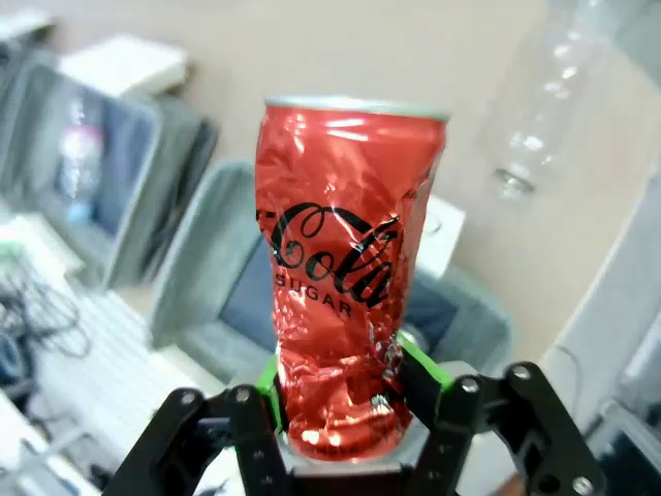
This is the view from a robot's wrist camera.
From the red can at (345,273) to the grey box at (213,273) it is 0.317 meters.
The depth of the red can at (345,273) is 0.098 meters.
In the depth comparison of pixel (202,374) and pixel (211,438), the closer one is pixel (211,438).
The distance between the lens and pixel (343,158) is 0.088 meters.
